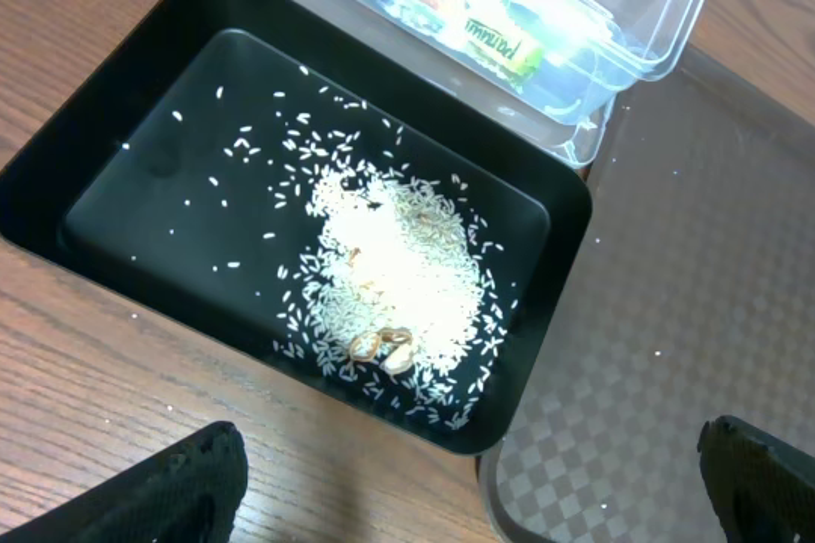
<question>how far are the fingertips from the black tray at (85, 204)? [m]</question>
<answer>0.276</answer>
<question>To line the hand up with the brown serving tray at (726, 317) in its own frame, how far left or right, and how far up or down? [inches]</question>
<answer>right by 7.7, down by 4.8</answer>
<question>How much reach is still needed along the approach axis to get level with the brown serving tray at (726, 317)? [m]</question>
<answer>0.250</answer>
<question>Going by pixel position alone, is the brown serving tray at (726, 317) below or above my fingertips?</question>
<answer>above</answer>
